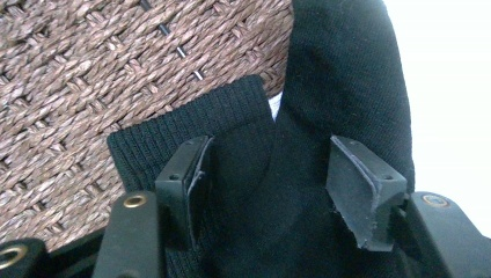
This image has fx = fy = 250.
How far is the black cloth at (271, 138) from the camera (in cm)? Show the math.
Real size: about 12.4 cm
Opposite edges: (109, 138), (410, 138)
Size in pixels = 410 - 109 = 301 px
Depth = focal length * real size / size in pixels = 250 * 12.4 / 301 = 10.3 cm
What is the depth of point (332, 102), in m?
0.096
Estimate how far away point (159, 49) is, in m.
0.113
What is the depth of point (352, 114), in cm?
9.4
